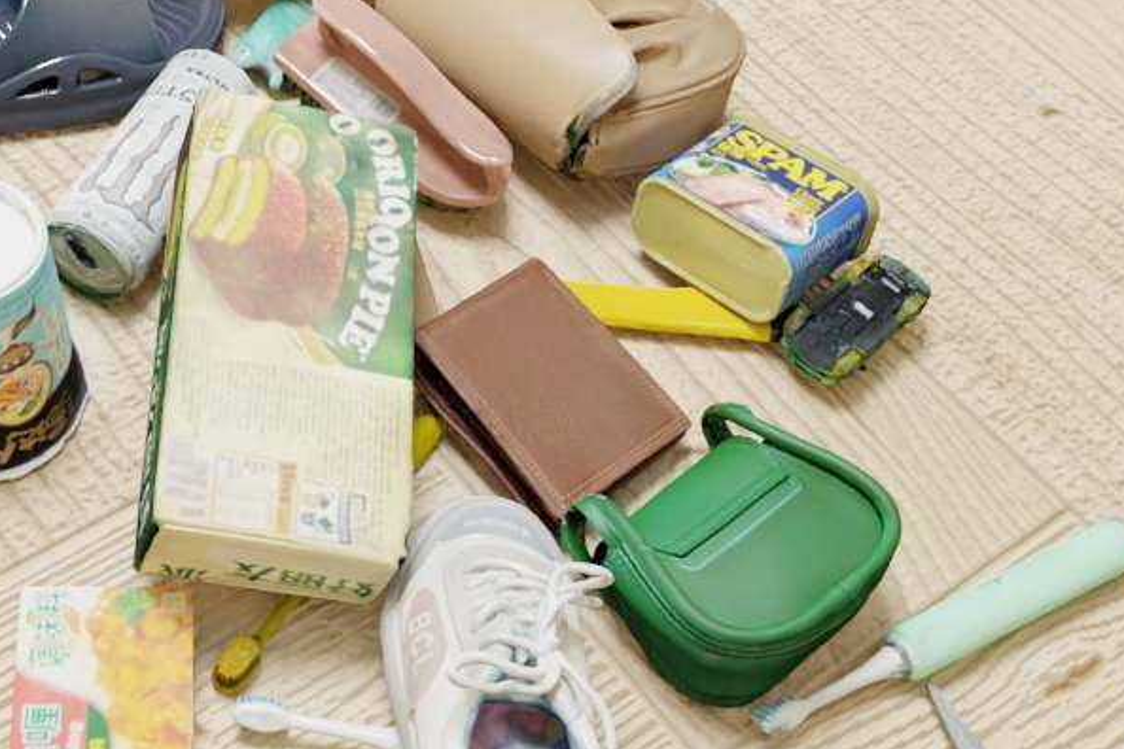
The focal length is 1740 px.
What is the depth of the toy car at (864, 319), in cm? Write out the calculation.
Edges: (797, 370), (905, 265)
Physical size ≈ 7.9 cm
Size in the image = sqrt((905 - 797)^2 + (370 - 265)^2) = 151 px
Depth = focal length * physical size / size in the image = 1740 * 7.9 / 151 = 91.0 cm
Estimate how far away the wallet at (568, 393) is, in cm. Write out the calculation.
Edges: (461, 300), (618, 483)
Physical size ≈ 11.9 cm
Size in the image = sqrt((618 - 461)^2 + (483 - 300)^2) = 241 px
Depth = focal length * physical size / size in the image = 1740 * 11.9 / 241 = 85.9 cm
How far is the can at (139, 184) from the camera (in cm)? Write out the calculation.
Edges: (223, 55), (70, 286)
Physical size ≈ 14.6 cm
Size in the image = sqrt((223 - 70)^2 + (286 - 55)^2) = 277 px
Depth = focal length * physical size / size in the image = 1740 * 14.6 / 277 = 91.7 cm
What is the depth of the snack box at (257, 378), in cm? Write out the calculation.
Edges: (319, 108), (270, 592)
Physical size ≈ 22.9 cm
Size in the image = sqrt((319 - 270)^2 + (592 - 108)^2) = 486 px
Depth = focal length * physical size / size in the image = 1740 * 22.9 / 486 = 82.0 cm
